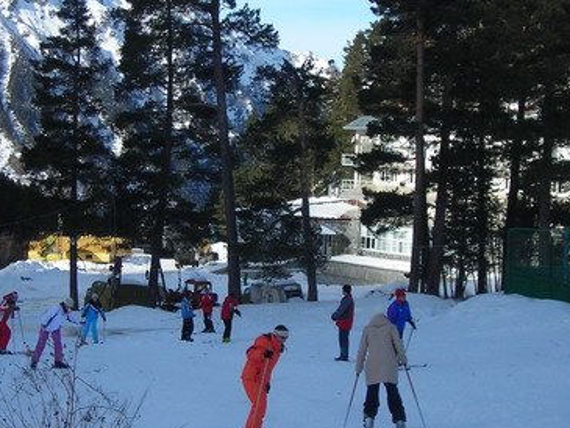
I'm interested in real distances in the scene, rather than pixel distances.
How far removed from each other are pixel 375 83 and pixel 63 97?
13919mm

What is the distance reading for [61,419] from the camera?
973 cm

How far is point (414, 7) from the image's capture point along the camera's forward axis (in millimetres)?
30582

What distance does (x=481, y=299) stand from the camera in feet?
83.3

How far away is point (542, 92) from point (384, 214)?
24.4ft

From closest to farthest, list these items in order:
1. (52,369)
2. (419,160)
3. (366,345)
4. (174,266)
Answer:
(366,345) → (52,369) → (419,160) → (174,266)

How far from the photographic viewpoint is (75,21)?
38.7 m

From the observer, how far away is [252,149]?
36287 millimetres

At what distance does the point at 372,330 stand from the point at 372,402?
0.89 m

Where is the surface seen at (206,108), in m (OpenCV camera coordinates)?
(-2.97, -4.02, 32.66)

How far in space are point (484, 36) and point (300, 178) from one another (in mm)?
10403

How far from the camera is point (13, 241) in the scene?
70.5 m

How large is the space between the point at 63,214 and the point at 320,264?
26.0 meters

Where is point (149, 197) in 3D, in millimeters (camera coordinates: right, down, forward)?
(-5749, -704, 36411)

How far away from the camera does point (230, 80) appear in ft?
104

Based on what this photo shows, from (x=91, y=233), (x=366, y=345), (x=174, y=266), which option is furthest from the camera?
(x=174, y=266)

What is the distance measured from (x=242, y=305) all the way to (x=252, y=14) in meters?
11.6

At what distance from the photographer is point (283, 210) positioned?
3725cm

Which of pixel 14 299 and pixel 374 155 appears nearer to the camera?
pixel 14 299

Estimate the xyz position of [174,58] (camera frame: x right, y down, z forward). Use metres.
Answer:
(-4.78, -6.70, 36.88)

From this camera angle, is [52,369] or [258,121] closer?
[52,369]

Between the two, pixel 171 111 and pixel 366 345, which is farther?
pixel 171 111

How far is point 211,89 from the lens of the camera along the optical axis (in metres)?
32.3
